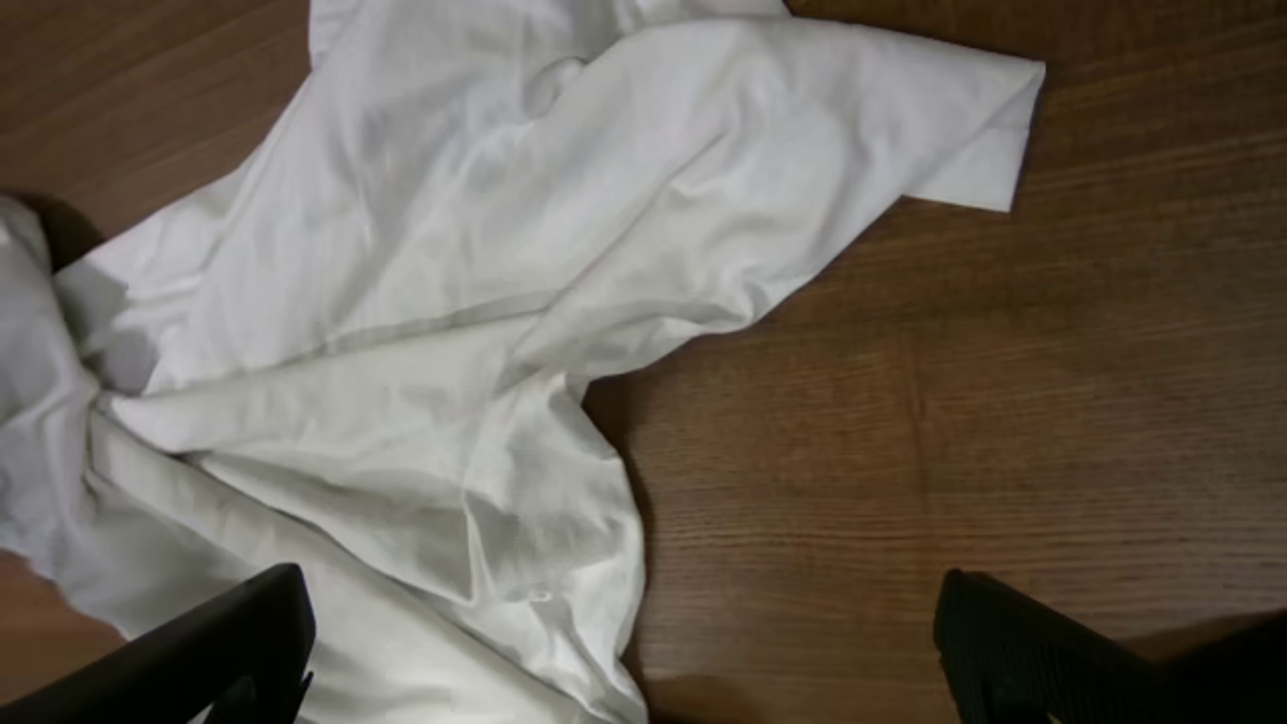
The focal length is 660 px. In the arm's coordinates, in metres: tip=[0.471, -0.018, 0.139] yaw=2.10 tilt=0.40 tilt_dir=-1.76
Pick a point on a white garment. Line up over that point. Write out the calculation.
White garment: pixel (556, 179)
Where the gripper would land: (766, 389)
Offset right in the picture ~ -0.081 m
Offset up in the picture ~ 0.076 m
Picture right, in the arm's axes = (cos(yaw), sin(yaw)) = (cos(2.10), sin(2.10)) = (-0.505, 0.863)
Picture up, in the arm's axes = (-sin(yaw), cos(yaw)) = (-0.863, -0.505)
Move = offset right * picture right + offset up * picture up = -0.081 * (-0.505, 0.863) + 0.076 * (-0.863, -0.505) = (-0.025, -0.108) m
Target = tip + move = (0.471, -0.018) + (-0.025, -0.108) = (0.446, -0.126) m
Length of the move = sqrt((-0.025)**2 + (-0.108)**2) = 0.111 m
Lined up before moving (within 0.02 m)? 0.111 >= 0.02, so no
